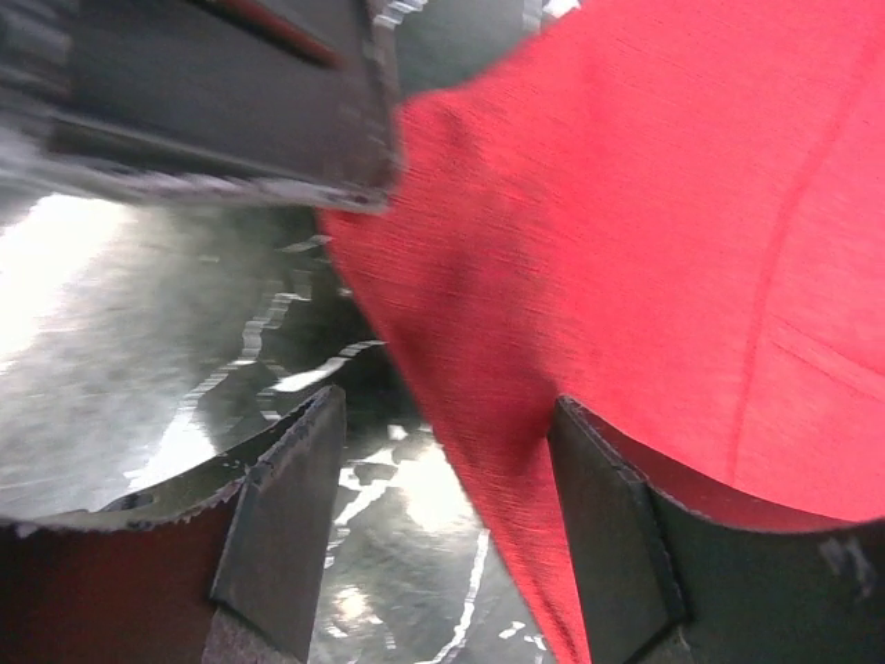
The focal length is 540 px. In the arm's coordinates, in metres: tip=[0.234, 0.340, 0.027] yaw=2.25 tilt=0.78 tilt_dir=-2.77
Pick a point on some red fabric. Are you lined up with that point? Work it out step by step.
Red fabric: at (634, 224)
Going straight down, the gripper lands at: (431, 398)
Error right in the picture ≈ 0.068 m
Error up in the picture ≈ 0.052 m
Picture right, in the arm's axes = (cos(yaw), sin(yaw)) = (cos(2.25), sin(2.25)) = (-0.628, 0.778)
Picture up, in the arm's axes = (-sin(yaw), cos(yaw)) = (-0.778, -0.628)
Move = error right × picture right + error up × picture up = 0.068 × (-0.628, 0.778) + 0.052 × (-0.778, -0.628) = (-0.083, 0.020) m
Target = tip + move = (0.234, 0.340) + (-0.083, 0.020) = (0.151, 0.360) m
Distance to move = √((-0.083)² + 0.020²) = 0.085 m
Lined up (within 0.02 m)? 0.085 ≥ 0.02, so no
